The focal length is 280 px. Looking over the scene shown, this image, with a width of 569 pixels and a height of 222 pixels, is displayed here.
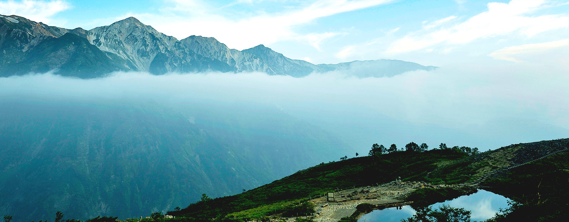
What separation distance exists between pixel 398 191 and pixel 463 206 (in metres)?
16.2

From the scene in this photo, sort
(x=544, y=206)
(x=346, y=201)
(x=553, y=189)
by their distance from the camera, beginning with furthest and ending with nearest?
(x=346, y=201)
(x=553, y=189)
(x=544, y=206)

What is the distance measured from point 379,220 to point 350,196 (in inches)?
723

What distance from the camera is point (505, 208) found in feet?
173

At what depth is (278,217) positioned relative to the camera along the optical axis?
5956 cm

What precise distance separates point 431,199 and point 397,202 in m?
8.10

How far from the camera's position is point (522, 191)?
56.2m

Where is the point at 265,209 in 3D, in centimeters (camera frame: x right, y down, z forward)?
(-483, 2477, 7044)

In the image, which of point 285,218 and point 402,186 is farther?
point 402,186

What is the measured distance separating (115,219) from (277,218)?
33220mm

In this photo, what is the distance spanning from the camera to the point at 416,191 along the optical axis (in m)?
66.5

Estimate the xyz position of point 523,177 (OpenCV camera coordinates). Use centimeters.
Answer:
(4897, 1370, 5741)

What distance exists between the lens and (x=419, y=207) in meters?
54.5

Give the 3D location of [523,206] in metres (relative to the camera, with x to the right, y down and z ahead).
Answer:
(36.97, 14.71, 43.41)

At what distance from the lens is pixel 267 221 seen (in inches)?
2217

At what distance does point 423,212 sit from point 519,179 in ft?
96.3

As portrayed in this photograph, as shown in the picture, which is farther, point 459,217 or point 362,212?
point 362,212

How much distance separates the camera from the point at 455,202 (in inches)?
2381

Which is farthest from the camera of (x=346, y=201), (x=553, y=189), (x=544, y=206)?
(x=346, y=201)

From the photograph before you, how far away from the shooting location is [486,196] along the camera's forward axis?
61.4 metres

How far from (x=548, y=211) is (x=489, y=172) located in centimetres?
3977

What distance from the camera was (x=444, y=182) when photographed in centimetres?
7725

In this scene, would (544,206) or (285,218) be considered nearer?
(544,206)
